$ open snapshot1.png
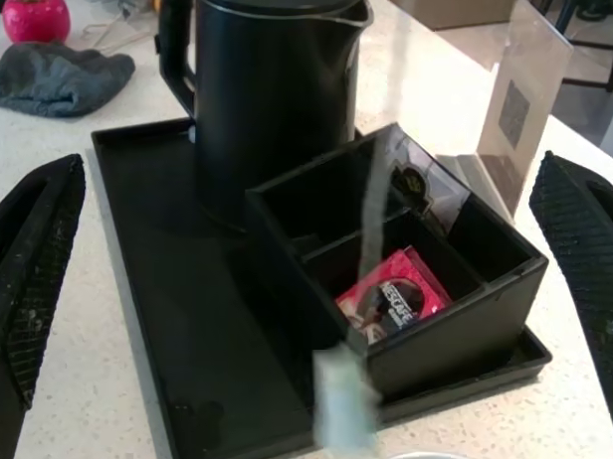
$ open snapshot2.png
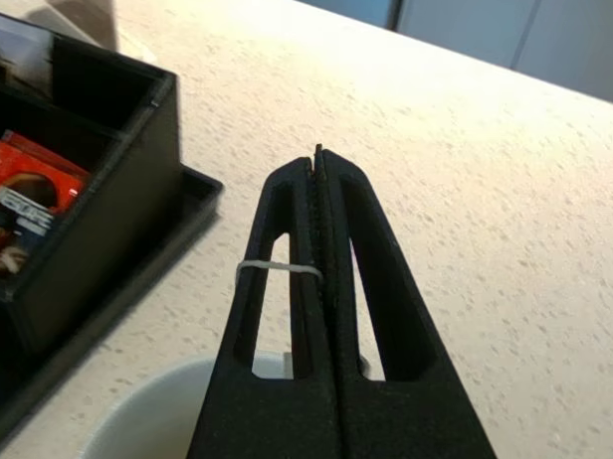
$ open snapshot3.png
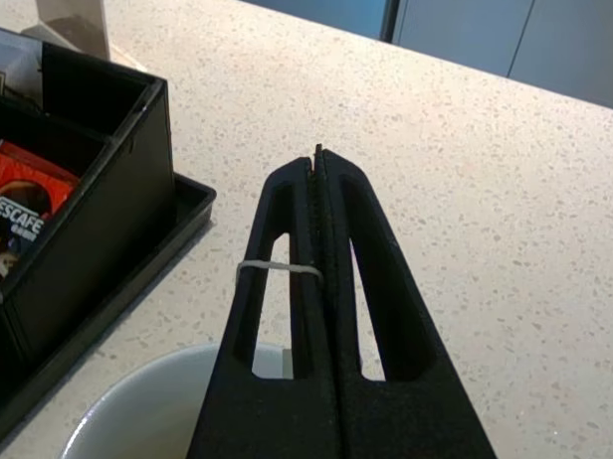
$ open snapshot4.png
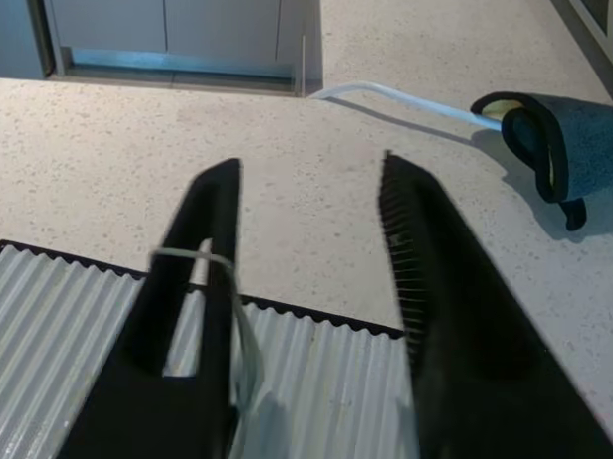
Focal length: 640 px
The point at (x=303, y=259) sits three hundred seventy-seven millimetres from the camera.
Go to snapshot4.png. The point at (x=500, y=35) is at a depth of five hundred sixty-two millimetres.
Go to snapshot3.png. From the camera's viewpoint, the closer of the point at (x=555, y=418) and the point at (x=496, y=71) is the point at (x=555, y=418).
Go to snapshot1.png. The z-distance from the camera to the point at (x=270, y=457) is three hundred sixty-four millimetres.
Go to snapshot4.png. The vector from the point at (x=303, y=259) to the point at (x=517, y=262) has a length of one hundred twenty-seven millimetres.
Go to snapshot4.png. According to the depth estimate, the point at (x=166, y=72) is one thousand six hundred forty-two millimetres from the camera.
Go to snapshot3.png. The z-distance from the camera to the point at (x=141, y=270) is two hundred ninety-nine millimetres.
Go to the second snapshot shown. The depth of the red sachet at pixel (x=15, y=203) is two hundred seventy-seven millimetres.
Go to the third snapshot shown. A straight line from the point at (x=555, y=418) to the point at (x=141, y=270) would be one hundred ninety-five millimetres long.
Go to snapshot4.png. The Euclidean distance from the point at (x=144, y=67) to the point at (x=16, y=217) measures one thousand three hundred thirty-nine millimetres.
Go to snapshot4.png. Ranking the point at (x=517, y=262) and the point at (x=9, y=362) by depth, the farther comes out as the point at (x=517, y=262).
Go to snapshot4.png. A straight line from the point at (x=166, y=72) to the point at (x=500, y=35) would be one thousand two hundred thirty millimetres long.
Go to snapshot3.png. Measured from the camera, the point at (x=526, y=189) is three hundred ninety millimetres away.
